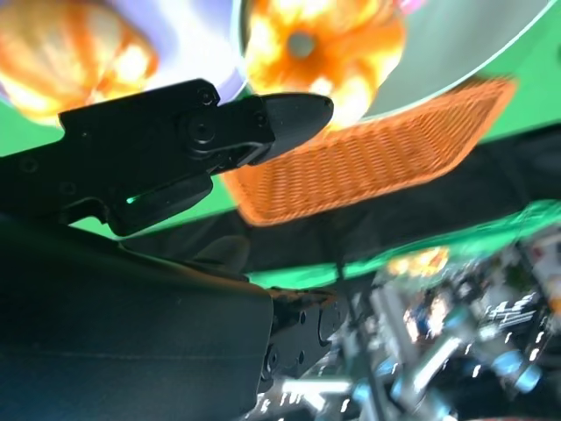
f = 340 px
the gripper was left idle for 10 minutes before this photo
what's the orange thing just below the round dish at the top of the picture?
an orange woven-look basket
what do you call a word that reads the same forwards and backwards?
a palindrome
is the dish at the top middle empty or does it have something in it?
it has something orange and pumpkin-like in it.
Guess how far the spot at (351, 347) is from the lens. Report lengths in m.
From the viewpoint of this photo, the spot at (351, 347) is 1.347 m away.
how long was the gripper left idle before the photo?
it was left idle for 10 minutes.
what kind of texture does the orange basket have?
it has a woven, wicker-like texture.
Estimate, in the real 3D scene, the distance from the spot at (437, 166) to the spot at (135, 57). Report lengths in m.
The estimated distance from the spot at (135, 57) to the spot at (437, 166) is 0.379 m.
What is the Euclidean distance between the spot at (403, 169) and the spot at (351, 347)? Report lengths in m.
In the real scene, the spot at (403, 169) and the spot at (351, 347) are separated by 1.079 m, point to point.
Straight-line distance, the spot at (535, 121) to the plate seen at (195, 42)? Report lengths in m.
The spot at (535, 121) and the plate seen at (195, 42) sit about 0.619 m from each other.
